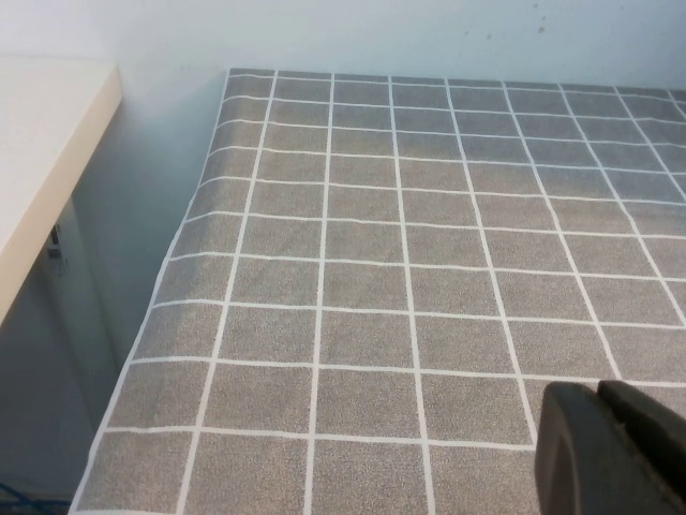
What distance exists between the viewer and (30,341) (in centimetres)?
72.0

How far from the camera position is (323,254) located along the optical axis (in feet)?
1.279

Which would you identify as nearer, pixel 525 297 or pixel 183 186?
pixel 525 297

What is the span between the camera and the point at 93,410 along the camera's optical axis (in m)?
0.774

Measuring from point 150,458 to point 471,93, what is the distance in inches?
16.38

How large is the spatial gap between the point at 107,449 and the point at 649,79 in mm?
546

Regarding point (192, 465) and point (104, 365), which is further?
point (104, 365)

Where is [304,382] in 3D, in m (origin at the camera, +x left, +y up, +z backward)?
(0.016, -0.056, -0.313)

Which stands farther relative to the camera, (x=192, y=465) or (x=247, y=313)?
(x=247, y=313)

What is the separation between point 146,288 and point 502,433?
1.799 ft

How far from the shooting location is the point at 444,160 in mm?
479

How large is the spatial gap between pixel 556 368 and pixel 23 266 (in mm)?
325

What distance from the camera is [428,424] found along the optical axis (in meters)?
0.298

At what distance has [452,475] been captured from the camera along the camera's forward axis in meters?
0.278

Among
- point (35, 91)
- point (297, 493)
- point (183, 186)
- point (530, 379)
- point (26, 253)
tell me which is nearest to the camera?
point (297, 493)

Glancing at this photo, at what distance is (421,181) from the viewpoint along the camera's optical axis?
45.5 centimetres

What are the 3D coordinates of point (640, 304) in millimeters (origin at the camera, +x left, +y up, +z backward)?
(-169, -21, -365)

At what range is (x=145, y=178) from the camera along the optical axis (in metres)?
0.659

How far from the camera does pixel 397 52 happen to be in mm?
573

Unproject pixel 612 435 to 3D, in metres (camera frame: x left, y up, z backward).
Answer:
(-0.038, -0.023, -0.090)

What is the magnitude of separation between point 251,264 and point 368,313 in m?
0.078

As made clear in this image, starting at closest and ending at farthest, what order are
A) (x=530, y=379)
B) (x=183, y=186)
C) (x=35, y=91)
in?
1. (x=530, y=379)
2. (x=35, y=91)
3. (x=183, y=186)

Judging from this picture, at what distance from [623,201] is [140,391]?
334mm
